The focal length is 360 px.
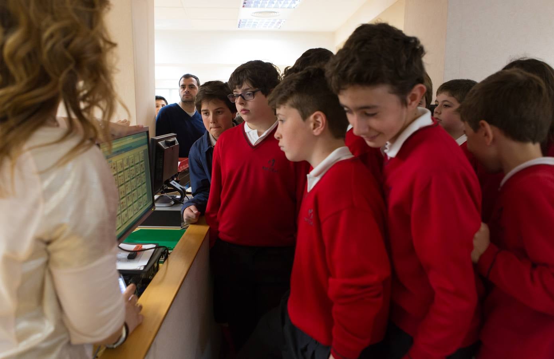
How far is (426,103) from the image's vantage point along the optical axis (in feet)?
4.86

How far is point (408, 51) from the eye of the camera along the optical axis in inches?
35.0

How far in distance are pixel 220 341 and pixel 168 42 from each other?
6261mm

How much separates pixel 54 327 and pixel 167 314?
0.50 metres

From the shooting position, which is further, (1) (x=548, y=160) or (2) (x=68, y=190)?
(1) (x=548, y=160)

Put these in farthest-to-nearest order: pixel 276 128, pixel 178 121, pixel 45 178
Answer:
pixel 178 121 > pixel 276 128 > pixel 45 178

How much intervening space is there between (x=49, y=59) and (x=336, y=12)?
583 cm

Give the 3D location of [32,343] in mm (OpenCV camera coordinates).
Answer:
(-378, 253, 560)

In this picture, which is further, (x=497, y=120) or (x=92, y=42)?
(x=497, y=120)

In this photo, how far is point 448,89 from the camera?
75.4 inches

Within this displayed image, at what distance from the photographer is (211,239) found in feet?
5.54

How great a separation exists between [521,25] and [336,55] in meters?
3.00

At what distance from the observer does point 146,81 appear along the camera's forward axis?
249 centimetres

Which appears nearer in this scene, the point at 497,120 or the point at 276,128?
the point at 497,120

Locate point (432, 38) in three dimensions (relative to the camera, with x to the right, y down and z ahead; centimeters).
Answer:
(137, -124, 319)

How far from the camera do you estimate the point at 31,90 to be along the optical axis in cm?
50

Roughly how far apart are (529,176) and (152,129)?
2376 millimetres

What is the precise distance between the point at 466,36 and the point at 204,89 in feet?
7.71

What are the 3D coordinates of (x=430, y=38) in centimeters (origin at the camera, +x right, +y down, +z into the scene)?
(137, -126, 322)

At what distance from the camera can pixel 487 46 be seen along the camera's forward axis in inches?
120

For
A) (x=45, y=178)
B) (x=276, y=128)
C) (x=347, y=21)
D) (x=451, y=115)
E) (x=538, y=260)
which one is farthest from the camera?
(x=347, y=21)

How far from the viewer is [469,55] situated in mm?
3049

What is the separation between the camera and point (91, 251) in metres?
0.54
